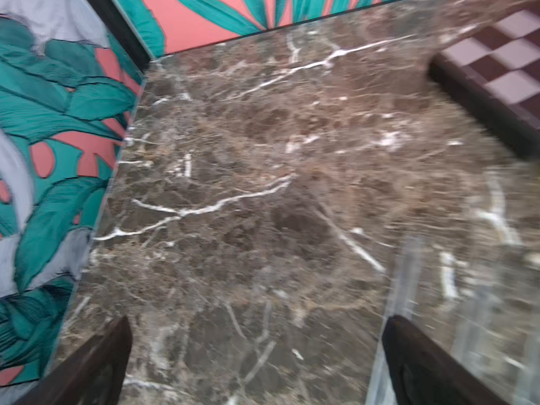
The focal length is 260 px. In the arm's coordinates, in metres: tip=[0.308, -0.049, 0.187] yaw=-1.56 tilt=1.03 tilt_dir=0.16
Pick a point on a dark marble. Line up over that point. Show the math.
Dark marble: at (299, 153)
Where the gripper would land: (301, 340)
Offset right in the picture ~ 0.017 m
Offset up in the picture ~ 0.196 m
Picture right, in the arm's axes = (cos(yaw), sin(yaw)) = (cos(-1.56), sin(-1.56)) = (0.011, -1.000)
Picture up, in the arm's axes = (-sin(yaw), cos(yaw)) = (1.000, 0.011)
Move = offset right * picture right + offset up * picture up = 0.017 * (0.011, -1.000) + 0.196 * (1.000, 0.011) = (0.196, -0.015) m
Goal = tip + move = (0.308, -0.049) + (0.196, -0.015) = (0.504, -0.064) m
Length of the move = sqrt(0.196**2 + (-0.015)**2) = 0.197 m
Lined up before moving (within 0.02 m)? 0.197 >= 0.02, so no
